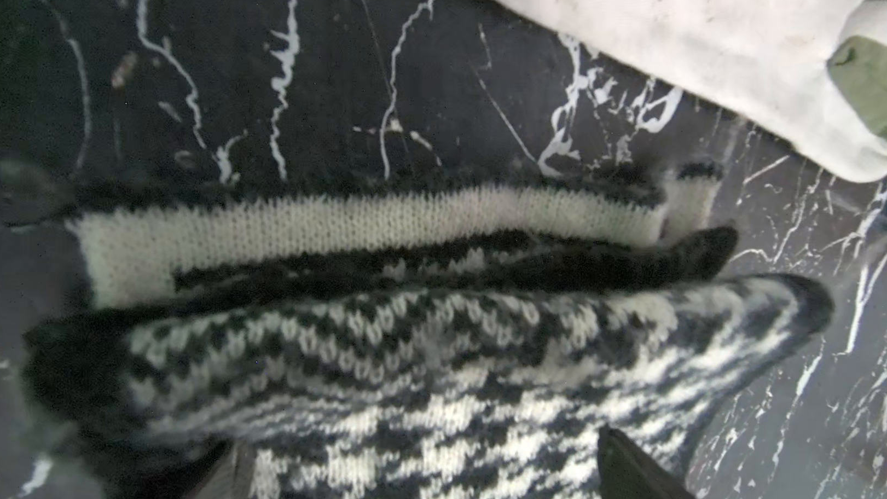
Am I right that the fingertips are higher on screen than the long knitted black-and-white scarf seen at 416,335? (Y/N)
N
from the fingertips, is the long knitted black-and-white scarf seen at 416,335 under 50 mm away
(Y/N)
Y
